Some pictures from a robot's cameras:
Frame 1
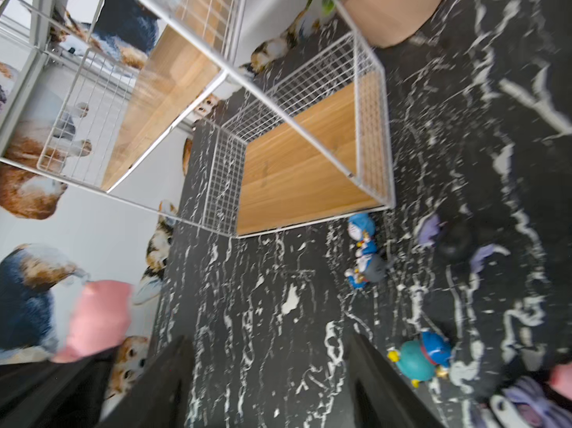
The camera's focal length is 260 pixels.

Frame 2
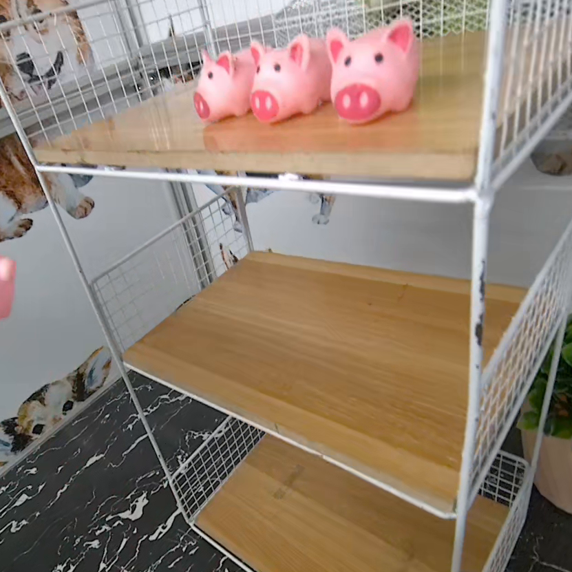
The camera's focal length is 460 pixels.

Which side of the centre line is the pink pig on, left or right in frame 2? Right.
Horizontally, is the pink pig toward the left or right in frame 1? Left.
